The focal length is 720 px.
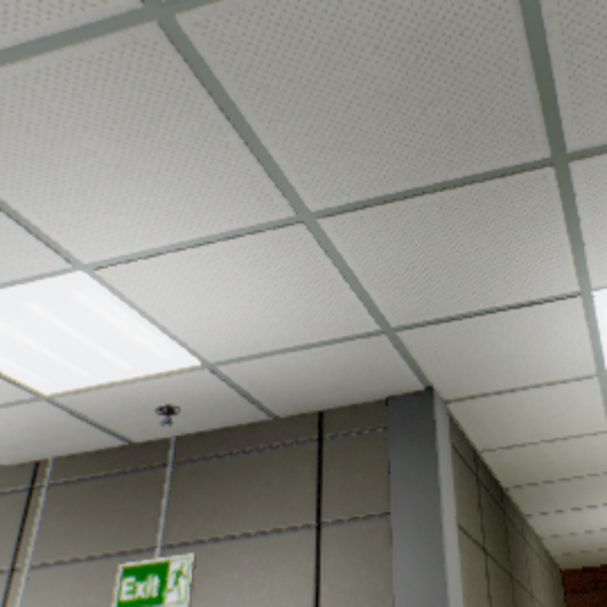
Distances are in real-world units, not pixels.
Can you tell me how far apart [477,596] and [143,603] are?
192 centimetres

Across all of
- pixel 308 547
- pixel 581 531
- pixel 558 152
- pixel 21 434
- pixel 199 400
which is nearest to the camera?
pixel 558 152

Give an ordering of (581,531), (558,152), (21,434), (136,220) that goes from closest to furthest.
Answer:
(558,152) → (136,220) → (21,434) → (581,531)

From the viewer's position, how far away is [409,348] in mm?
3803

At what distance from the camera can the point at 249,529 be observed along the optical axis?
435 centimetres

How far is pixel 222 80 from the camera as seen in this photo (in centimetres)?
229

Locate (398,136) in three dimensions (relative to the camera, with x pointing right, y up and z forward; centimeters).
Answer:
(34, 58, 245)

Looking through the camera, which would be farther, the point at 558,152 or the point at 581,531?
the point at 581,531

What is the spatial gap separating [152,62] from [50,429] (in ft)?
10.3

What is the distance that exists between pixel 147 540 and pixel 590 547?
18.2 feet

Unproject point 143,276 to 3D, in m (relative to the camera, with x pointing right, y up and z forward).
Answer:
(-0.65, 0.12, 3.28)

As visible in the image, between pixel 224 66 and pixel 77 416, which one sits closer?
pixel 224 66

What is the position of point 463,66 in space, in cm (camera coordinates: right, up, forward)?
(51, 74, 216)

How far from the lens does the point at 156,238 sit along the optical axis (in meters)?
3.03

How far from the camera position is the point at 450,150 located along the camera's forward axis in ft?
8.16

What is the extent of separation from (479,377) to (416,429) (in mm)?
471

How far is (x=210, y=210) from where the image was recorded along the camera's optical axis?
2.86m

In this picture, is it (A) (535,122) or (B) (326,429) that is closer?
(A) (535,122)

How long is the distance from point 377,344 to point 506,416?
4.46 ft

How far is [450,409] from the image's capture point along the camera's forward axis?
451 cm

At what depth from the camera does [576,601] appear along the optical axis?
8821 millimetres

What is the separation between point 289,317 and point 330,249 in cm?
58

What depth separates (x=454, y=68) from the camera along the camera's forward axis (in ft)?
7.13
